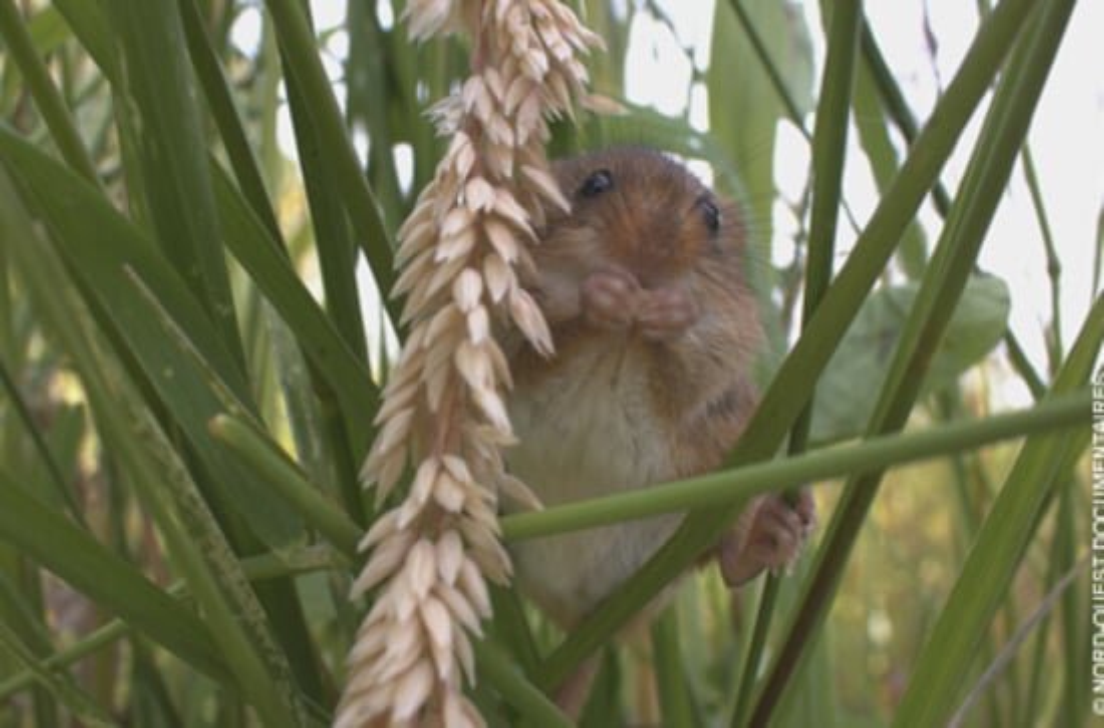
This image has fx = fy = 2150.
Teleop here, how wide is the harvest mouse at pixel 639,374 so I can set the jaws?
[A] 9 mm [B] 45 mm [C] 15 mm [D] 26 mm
D
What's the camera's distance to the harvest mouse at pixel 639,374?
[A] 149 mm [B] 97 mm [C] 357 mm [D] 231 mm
D
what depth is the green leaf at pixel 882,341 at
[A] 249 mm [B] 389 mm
A
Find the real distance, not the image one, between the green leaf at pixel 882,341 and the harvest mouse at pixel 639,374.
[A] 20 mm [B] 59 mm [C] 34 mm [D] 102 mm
C
